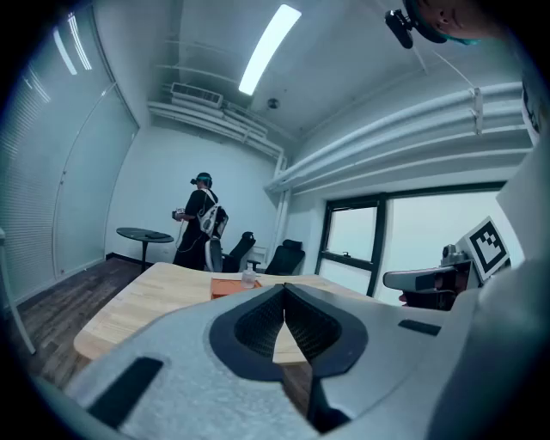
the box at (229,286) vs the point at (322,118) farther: point at (322,118)
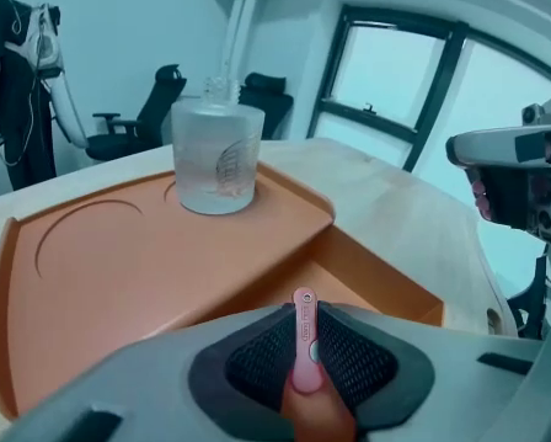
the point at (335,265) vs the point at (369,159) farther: point at (369,159)
